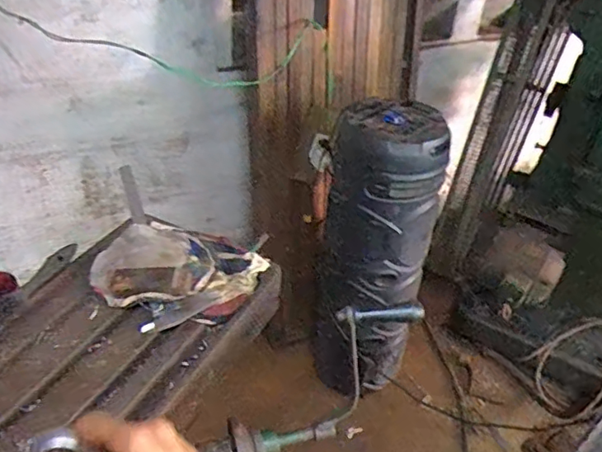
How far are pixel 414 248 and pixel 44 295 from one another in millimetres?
904

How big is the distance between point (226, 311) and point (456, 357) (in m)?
1.33

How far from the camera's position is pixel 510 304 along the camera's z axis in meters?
1.71

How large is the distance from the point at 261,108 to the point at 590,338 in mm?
1270

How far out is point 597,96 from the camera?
61.64 inches

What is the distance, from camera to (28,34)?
1.14 m

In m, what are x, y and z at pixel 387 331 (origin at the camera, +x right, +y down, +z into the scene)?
(0.242, 0.298, 1.560)

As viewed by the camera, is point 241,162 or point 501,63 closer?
point 501,63

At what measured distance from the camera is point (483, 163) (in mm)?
1690

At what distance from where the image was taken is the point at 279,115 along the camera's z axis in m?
1.69

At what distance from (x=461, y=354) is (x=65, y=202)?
1.34 meters

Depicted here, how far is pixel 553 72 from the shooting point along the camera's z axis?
1.83 meters

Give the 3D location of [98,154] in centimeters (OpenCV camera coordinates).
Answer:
(-57.8, -20.3, 158.2)

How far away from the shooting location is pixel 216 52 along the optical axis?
1699 mm

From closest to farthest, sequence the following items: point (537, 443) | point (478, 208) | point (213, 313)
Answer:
point (213, 313) < point (537, 443) < point (478, 208)

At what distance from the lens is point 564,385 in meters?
1.84

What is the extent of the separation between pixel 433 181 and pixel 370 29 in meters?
0.58

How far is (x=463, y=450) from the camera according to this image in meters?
1.63

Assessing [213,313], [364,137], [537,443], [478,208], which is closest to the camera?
[213,313]

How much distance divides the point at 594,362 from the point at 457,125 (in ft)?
3.26

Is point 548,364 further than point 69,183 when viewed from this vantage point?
Yes

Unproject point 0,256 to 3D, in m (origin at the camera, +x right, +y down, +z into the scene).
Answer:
(-0.887, 0.091, 1.636)

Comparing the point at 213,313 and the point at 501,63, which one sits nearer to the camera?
the point at 213,313
